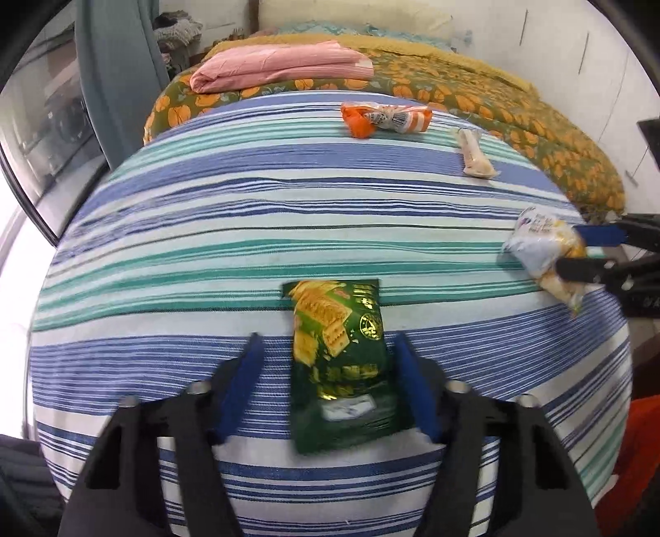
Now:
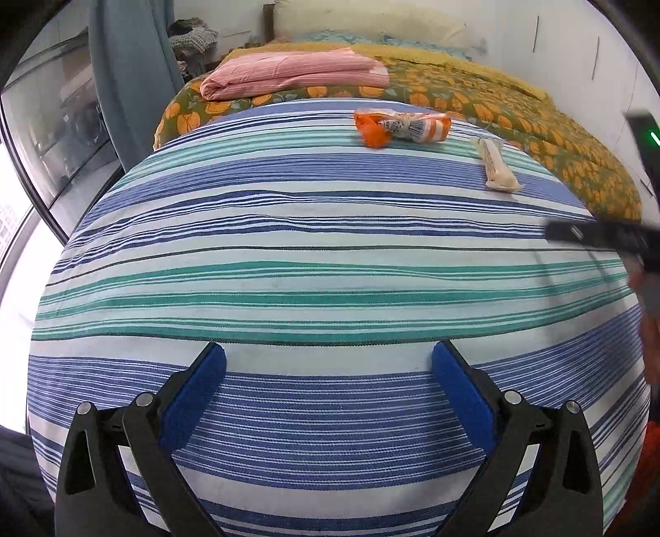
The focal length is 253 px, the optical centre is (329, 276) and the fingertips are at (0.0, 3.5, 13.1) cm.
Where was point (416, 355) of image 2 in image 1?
[402, 316]
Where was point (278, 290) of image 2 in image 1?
[279, 263]
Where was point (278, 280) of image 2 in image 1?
[278, 255]
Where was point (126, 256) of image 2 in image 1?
[130, 242]
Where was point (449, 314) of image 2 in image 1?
[430, 281]
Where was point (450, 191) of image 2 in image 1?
[430, 177]
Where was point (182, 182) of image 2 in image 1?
[180, 172]
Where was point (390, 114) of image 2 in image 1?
[374, 107]
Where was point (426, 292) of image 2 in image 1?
[409, 263]
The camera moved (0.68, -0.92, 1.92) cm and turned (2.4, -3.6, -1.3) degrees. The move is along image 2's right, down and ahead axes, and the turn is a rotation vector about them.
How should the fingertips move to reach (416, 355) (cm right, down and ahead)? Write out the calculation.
In image 1: (402, 316)
Lens distortion: too large to triangulate
Depth by eye ~ 11.2 cm
Right of the camera ~ 4.2 cm
Down from the camera ~ 3.7 cm
Offset = (right, down, depth) - fingertips = (4.2, 3.7, 11.2) - (0.0, 3.5, 13.1) = (4.2, 0.2, -1.9) cm
Would the fingertips close on that exact spot? maybe
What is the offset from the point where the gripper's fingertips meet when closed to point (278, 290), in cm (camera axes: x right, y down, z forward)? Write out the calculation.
In image 1: (279, 263)
Lens distortion: small
With the camera's turn undone = (279, 263) rotated by (-2.4, 3.6, 1.3) degrees = (296, 273)
Parallax in x = 296 - 278 = 18 px
Pixels from centre = 296 - 329 = -33 px
Depth = (focal length * move right - pixels from centre * move ahead) / parallax = (253 * 0.68 - (-33) * 1.92) / 18 = (172.04 - (-63.36)) / 18 = 235.4 / 18 = 13.1 cm
Right of the camera = (x - centre x) * depth / focal length = (278 - 329) * 13.1 / 253 = -2.6 cm
Down from the camera = (y - centre y) * depth / focal length = (290 - 276) * 13.1 / 253 = 0.7 cm
Offset = (right, down, depth) - fingertips = (-2.6, 0.7, 13.1) - (0.0, 3.5, 13.1) = (-2.6, -2.8, 0.0) cm
Would the fingertips close on that exact spot? no
